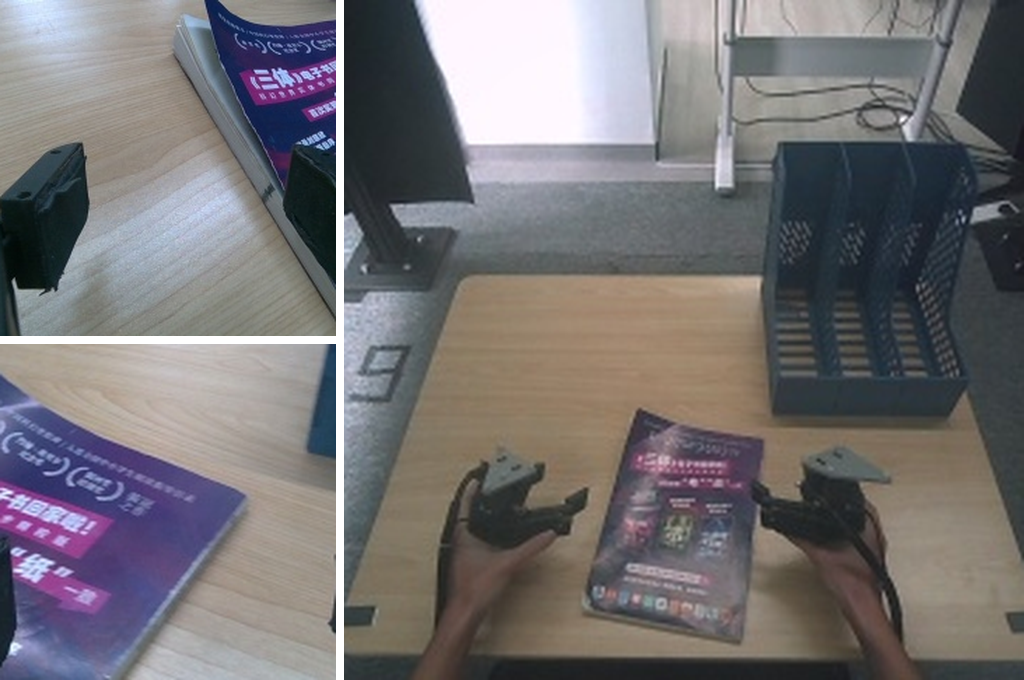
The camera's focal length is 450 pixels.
Looking through the camera, the surface at (75, 392) is about 27.3 cm away.
The vector from the surface at (213, 353) to the surface at (168, 456) has a length of 10.0 cm.
The real-world distance between the surface at (215, 468) and the surface at (281, 606) is approximately 7.9 cm.
The surface at (281, 606) appears at a camera distance of 16.6 cm.
The direct distance between the surface at (316, 674) and the surface at (174, 481) works out to 9.8 cm.
From where the picture was taken, the surface at (174, 481) is about 20.3 cm away.
